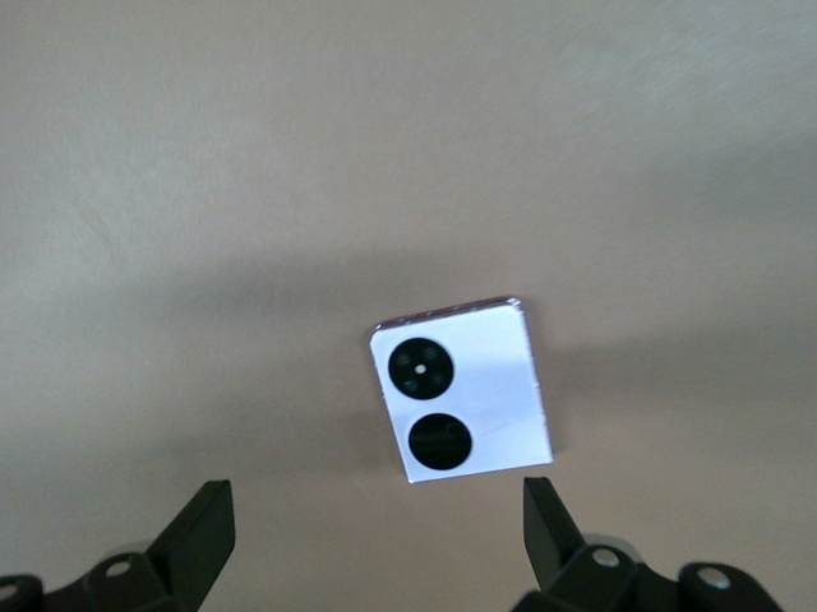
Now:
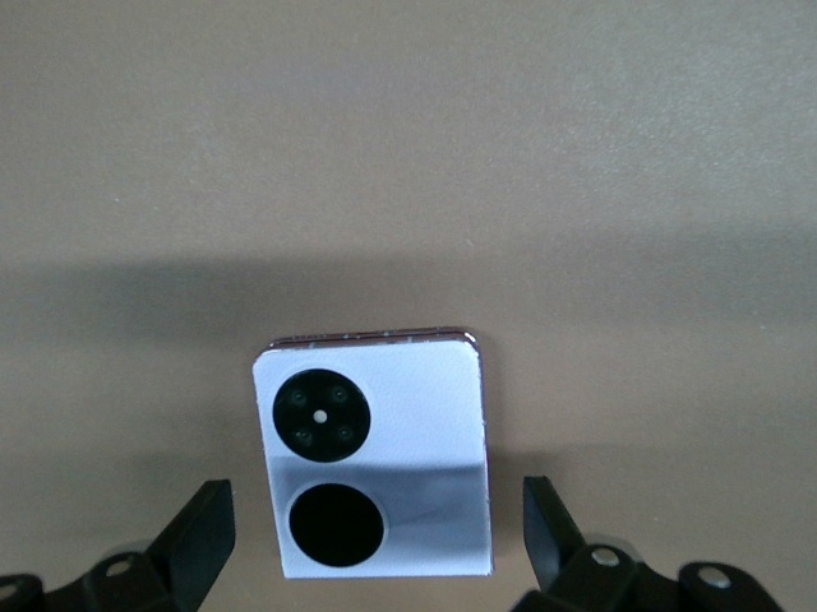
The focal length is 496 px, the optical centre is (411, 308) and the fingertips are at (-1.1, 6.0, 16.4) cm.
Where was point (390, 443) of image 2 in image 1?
[469, 381]
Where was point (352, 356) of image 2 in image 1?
[436, 326]
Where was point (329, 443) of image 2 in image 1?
[429, 386]
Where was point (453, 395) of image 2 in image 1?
[508, 343]
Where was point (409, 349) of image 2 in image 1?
[473, 317]
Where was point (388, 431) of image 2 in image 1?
[466, 373]
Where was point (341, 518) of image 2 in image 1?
[443, 436]
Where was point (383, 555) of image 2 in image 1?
[474, 458]
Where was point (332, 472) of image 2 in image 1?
[433, 405]
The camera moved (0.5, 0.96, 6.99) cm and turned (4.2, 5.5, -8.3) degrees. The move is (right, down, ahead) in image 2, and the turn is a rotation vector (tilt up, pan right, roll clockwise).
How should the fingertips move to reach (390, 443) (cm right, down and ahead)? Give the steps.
In image 1: (469, 381)
Lens distortion: small
Without the rotation = (469, 381) rotated by (-4.2, -5.5, 8.3) degrees = (408, 422)
Shift in y = 422 − 443 = -21 px
Pixels from centre = 422 − 308 = 114 px
Depth = (focal length × move down − pixels from centre × move ahead) / shift = (496 × 0.96 − 114 × 6.99) / (-21) = (476.16 − 796.86) / (-21) = -320.7 / (-21) = 15.3 cm
Right of the camera = (x − centre x) × depth / focal length = (390 − 411) × 15.3 / 496 = -0.6 cm
Down from the camera = (y − centre y) × depth / focal length = (443 − 308) × 15.3 / 496 = 4.2 cm
Offset = (right, down, depth) − fingertips = (-0.6, 4.2, 15.3) − (-1.1, 6.0, 16.4) = (0.5, -1.8, -1.1) cm
Between the fingers? no
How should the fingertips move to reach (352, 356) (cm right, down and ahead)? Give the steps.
In image 1: (436, 326)
Lens distortion: small
Without the rotation = (436, 326) rotated by (-4.2, -5.5, 8.3) degrees = (383, 362)
Shift in x = 383 − 352 = 31 px
Pixels from centre = 383 − 411 = -28 px
Depth = (focal length × move right − pixels from centre × move ahead) / shift = (496 × 0.5 − (-28) × 6.99) / 31 = (248 − (-195.72)) / 31 = 443.72 / 31 = 14.3 cm
Right of the camera = (x − centre x) × depth / focal length = (352 − 411) × 14.3 / 496 = -1.7 cm
Down from the camera = (y − centre y) × depth / focal length = (356 − 308) × 14.3 / 496 = 1.4 cm
Offset = (right, down, depth) − fingertips = (-1.7, 1.4, 14.3) − (-1.1, 6.0, 16.4) = (-0.6, -4.6, -2.1) cm
Between the fingers? no
